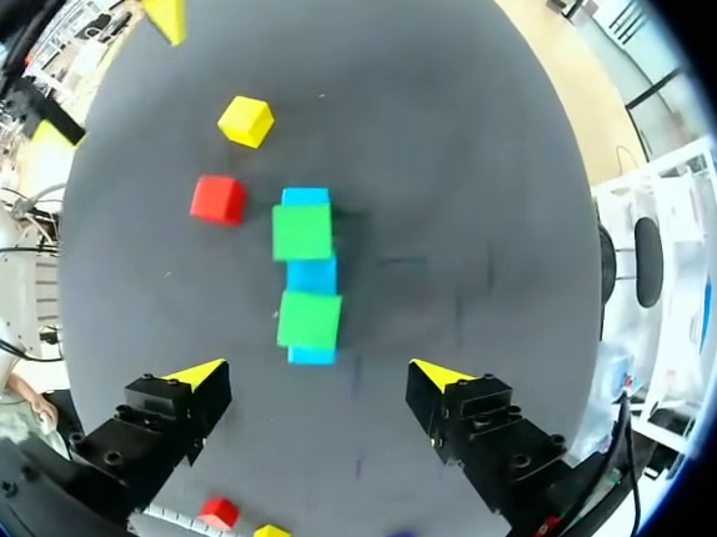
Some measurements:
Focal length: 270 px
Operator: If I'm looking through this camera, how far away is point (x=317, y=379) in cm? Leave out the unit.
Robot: 18.8
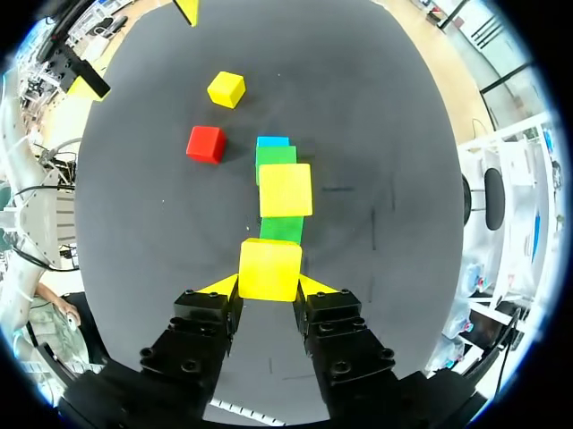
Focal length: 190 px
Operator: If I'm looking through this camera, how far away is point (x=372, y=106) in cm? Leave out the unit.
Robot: 19.7
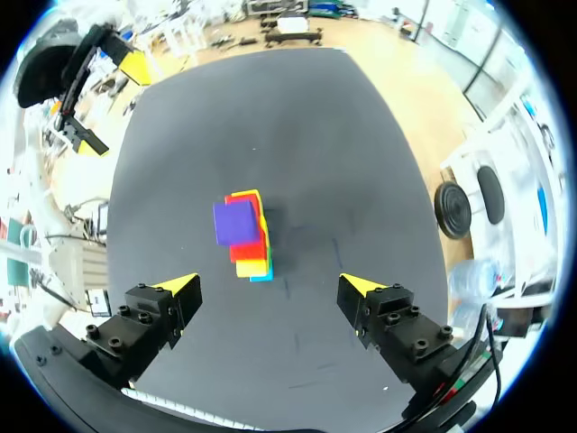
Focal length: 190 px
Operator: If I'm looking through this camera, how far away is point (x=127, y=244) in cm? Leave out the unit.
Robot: 29.1
